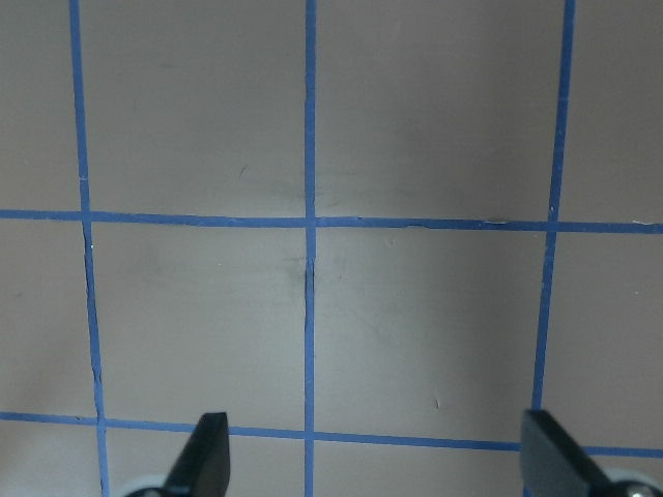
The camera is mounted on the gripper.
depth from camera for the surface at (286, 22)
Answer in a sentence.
The surface at (286, 22) has a depth from the camera of 463 millimetres.
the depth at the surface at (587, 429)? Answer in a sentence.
From the viewpoint of this photo, the surface at (587, 429) is 505 millimetres away.
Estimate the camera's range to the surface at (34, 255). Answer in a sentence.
Seen from the camera, the surface at (34, 255) lies at a depth of 524 millimetres.
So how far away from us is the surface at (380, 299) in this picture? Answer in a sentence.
The surface at (380, 299) is at a depth of 501 millimetres.
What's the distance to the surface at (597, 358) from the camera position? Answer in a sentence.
Measured from the camera, the surface at (597, 358) is 492 millimetres away.
